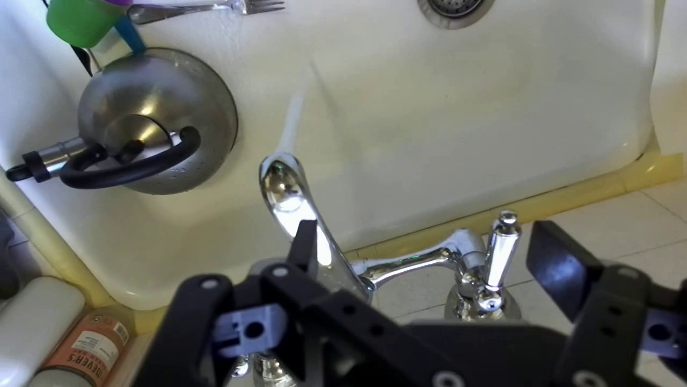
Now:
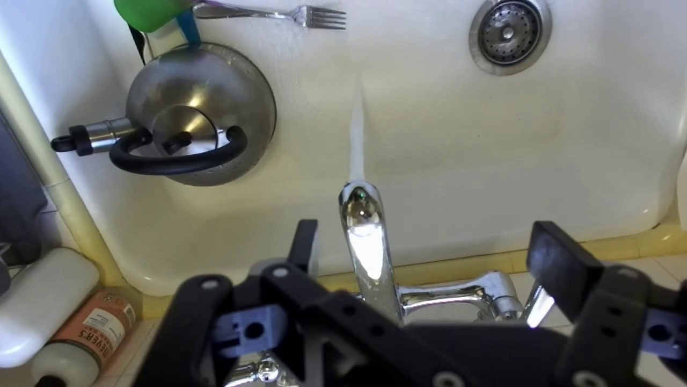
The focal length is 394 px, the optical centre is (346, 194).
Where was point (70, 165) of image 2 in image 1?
[32, 194]
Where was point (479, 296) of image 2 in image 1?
[445, 257]
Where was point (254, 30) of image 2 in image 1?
[195, 27]
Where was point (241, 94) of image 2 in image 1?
[192, 94]
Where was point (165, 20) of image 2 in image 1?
[102, 32]
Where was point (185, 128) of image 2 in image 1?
[138, 136]
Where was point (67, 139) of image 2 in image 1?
[21, 167]
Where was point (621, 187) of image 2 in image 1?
[598, 122]
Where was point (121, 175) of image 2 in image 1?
[89, 196]
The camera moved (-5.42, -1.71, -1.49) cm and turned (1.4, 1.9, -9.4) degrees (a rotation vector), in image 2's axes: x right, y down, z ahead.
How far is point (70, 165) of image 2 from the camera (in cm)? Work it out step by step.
In image 1: (32, 194)
Lens distortion: small
With the camera's turn undone = (32, 194) rotated by (-1.4, -1.9, 9.4) degrees = (14, 150)
Disparity in x = 14 - 70 = -56 px
Pixels from centre = 14 - 346 = -332 px
Depth = (focal length * move right - pixels from centre * move ahead) / disparity = (394 * (-5.42) - (-332) * (-1.49)) / (-56) = (-2135.48 - 494.68) / (-56) = -2630.16 / (-56) = 47.0 cm
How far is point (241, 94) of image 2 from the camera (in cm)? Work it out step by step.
In image 1: (192, 94)
Lens distortion: small
With the camera's turn undone = (192, 94) rotated by (-1.4, -1.9, 9.4) degrees = (196, 78)
Disparity in x = 196 - 241 = -45 px
Pixels from centre = 196 - 346 = -150 px
Depth = (focal length * move right - pixels from centre * move ahead) / disparity = (394 * (-5.42) - (-150) * (-1.49)) / (-45) = (-2135.48 - 223.5) / (-45) = -2358.98 / (-45) = 52.4 cm
